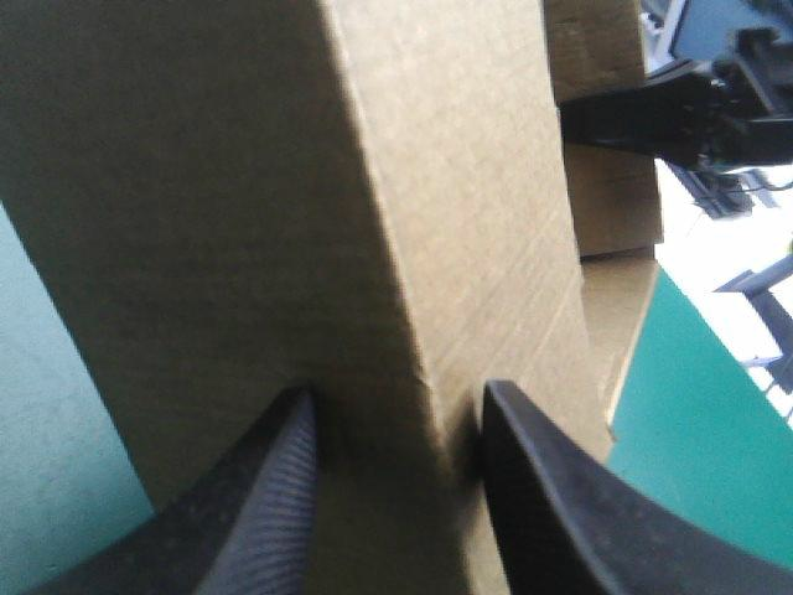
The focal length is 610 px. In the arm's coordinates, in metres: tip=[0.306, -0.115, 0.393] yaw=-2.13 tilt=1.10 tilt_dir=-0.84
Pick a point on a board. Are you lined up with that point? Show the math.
Board: pixel (394, 402)
Going straight down, the gripper lands at: (399, 427)
Gap right in the picture ≈ -0.007 m
Gap up in the picture ≈ -0.001 m
Picture right, in the arm's axes = (cos(yaw), sin(yaw)) = (cos(-2.13), sin(-2.13)) = (-0.531, -0.848)
Picture up, in the arm's axes = (-sin(yaw), cos(yaw)) = (0.848, -0.531)
Move = gap right × picture right + gap up × picture up = -0.007 × (-0.531, -0.848) + (-0.001) × (0.848, -0.531) = (0.003, 0.006) m
New position = tip + move = (0.306, -0.115) + (0.003, 0.006) = (0.309, -0.109) m
Distance to move = √(0.003² + 0.006²) = 0.007 m
Lined up (within 0.02 m)? 0.007 < 0.02, so yes
